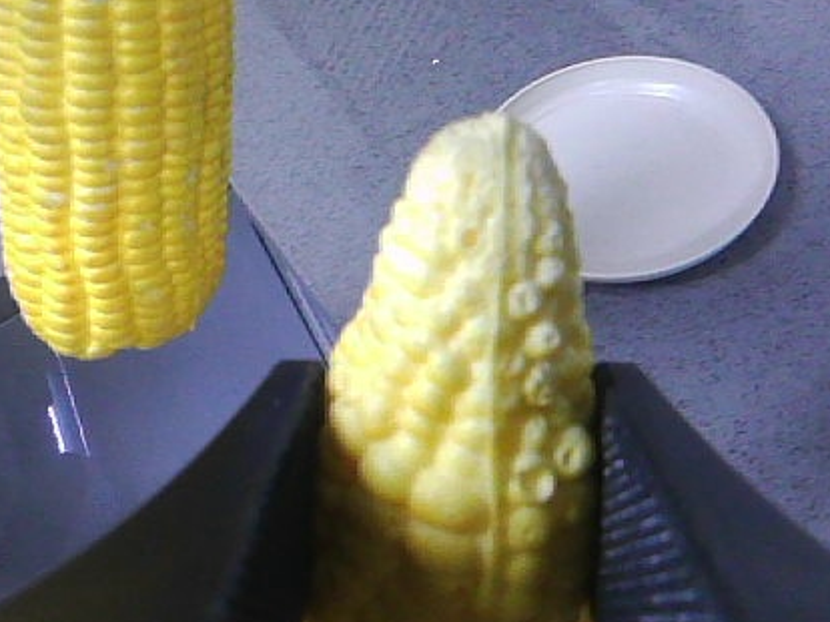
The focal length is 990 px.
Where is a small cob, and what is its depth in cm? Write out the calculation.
Location: (458, 488)
Endpoints: (329, 407), (592, 407)
Apparent span = 592 - 329 = 263 px
Physical span ≈ 2.7 cm
Distance from the camera = focal length × physical span / apparent span = 990 × 2.7 / 263 = 10.2 cm
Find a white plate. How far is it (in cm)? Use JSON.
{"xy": [664, 149], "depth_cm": 67.1}
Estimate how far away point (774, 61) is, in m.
0.716
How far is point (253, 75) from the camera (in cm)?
84.6
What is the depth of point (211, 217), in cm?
21.7
